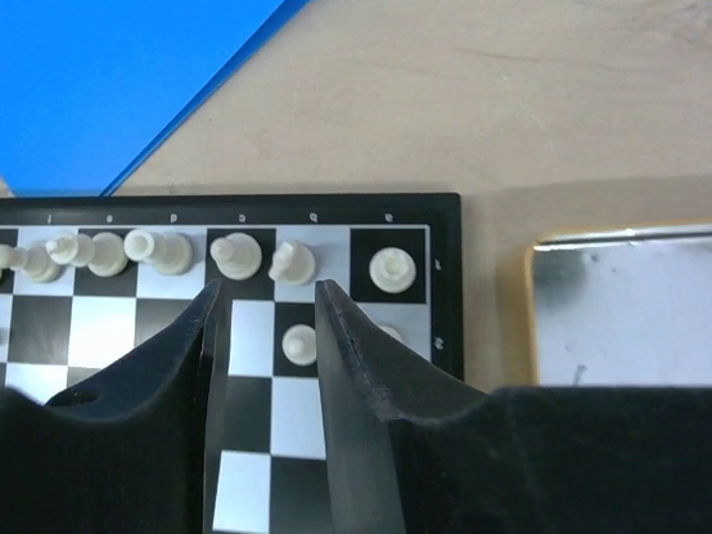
How much further along its pointing direction must the tool tip go to reach the level of the board @ column 72, row 322 in inches? Tell me briefly.
=> 1.8 inches more.
Distance of the metal tin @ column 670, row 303 from the gripper fingertips in inches? Tell me briefly.
=> Around 7.0 inches to the metal tin.
The board @ column 72, row 322, left or right of the fingertips, and how much in inches? Tell me briefly.
=> Roughly 3.6 inches to the left.
